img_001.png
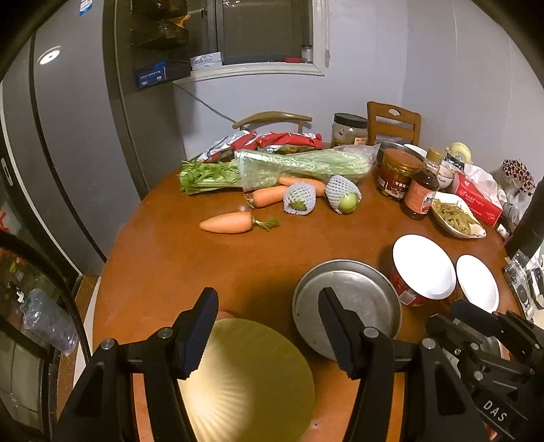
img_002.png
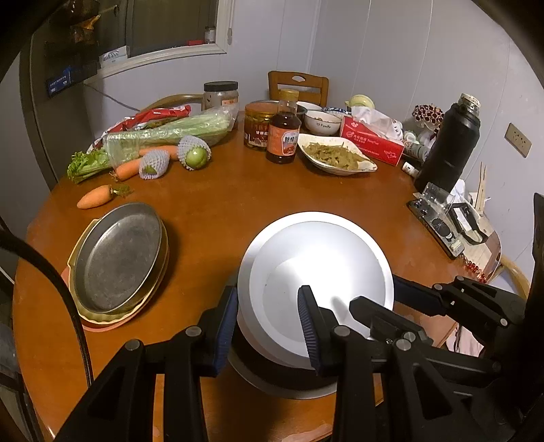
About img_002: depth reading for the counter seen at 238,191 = 13 in
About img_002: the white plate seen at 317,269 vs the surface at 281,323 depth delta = 1 in
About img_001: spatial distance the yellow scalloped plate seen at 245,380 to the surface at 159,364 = 5 in
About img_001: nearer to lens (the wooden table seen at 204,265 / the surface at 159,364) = The surface at 159,364
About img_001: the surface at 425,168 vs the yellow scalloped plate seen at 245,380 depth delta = 6 in
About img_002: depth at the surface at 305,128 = 22 in
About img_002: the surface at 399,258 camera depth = 11 in
